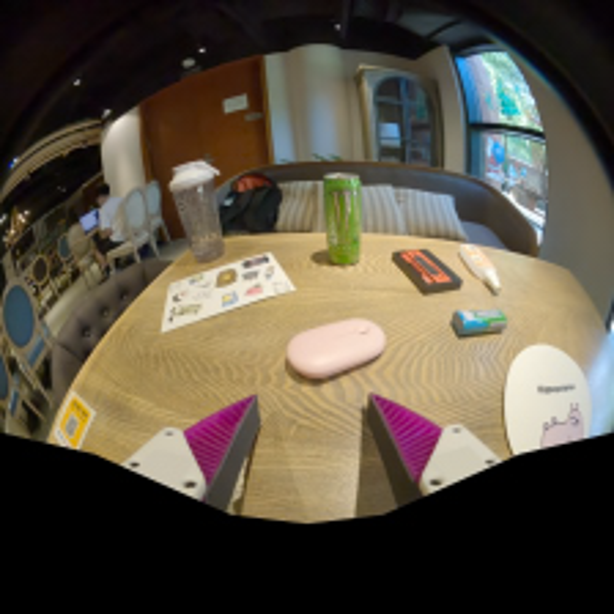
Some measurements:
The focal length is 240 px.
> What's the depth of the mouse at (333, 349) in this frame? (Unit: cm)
23.5 centimetres
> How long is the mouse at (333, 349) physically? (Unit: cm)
9.8 centimetres
